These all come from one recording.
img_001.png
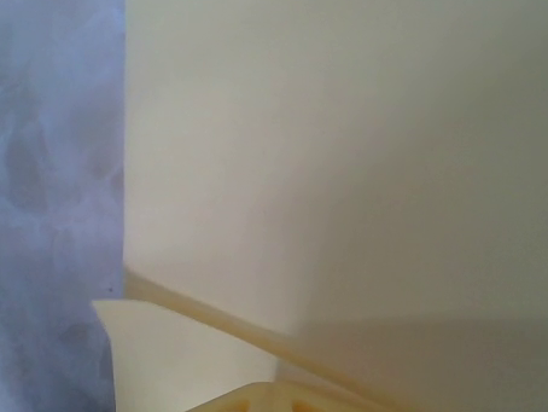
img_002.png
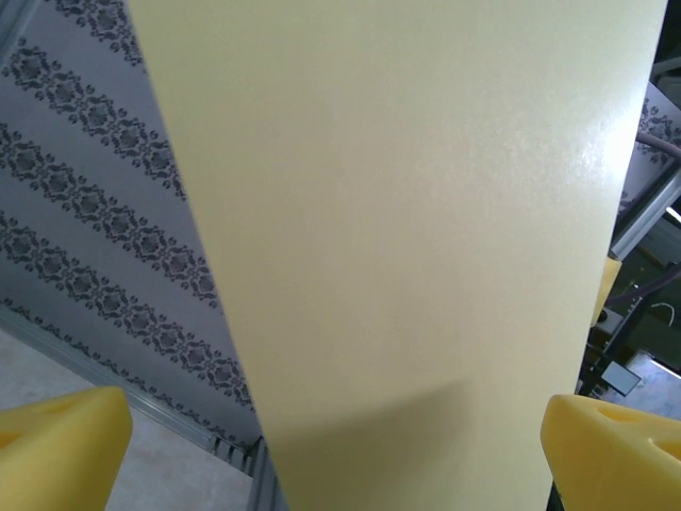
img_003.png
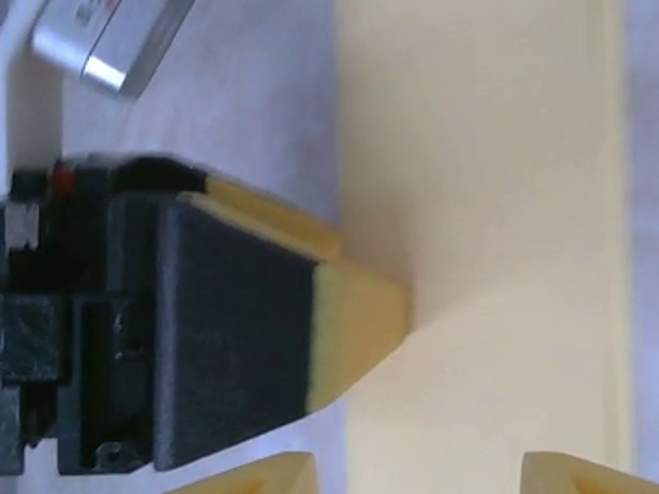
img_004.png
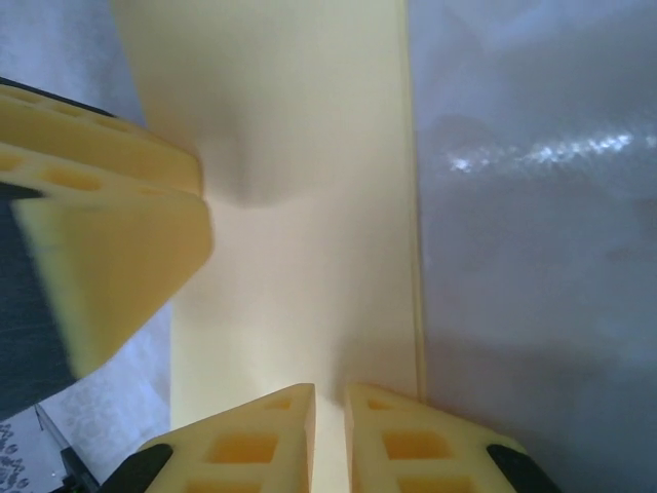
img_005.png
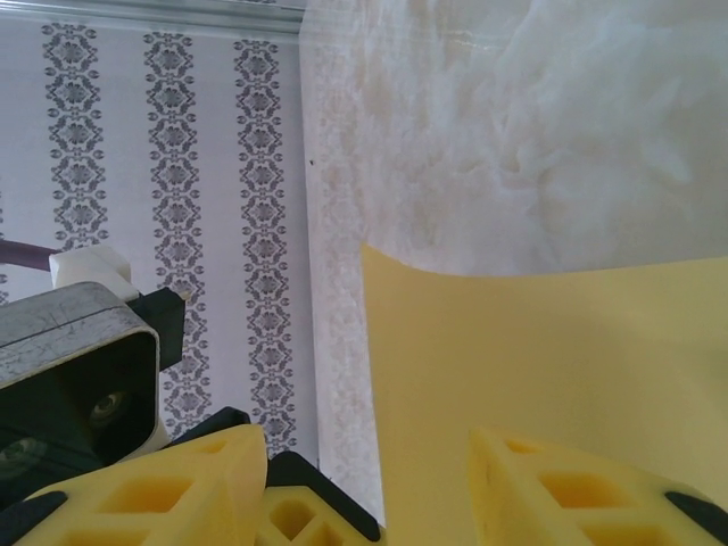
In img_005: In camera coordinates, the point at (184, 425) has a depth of 69 cm.
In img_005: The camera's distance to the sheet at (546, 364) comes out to 16 cm.
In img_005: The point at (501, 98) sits 18 cm from the camera.
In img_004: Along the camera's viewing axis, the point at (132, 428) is 25 cm out.
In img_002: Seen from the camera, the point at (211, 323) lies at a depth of 76 cm.
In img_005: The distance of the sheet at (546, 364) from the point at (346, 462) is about 41 cm.
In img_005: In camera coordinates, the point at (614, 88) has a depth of 13 cm.
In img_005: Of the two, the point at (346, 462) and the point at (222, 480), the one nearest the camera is the point at (222, 480).
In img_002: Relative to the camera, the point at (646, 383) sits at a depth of 300 cm.
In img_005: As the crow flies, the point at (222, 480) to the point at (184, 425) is 71 cm.
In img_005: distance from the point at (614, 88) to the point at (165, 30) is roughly 72 cm
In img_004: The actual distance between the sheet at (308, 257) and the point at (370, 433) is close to 4 cm.
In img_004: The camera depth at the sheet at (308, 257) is 10 cm.
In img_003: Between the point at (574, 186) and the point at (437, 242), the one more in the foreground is the point at (574, 186).
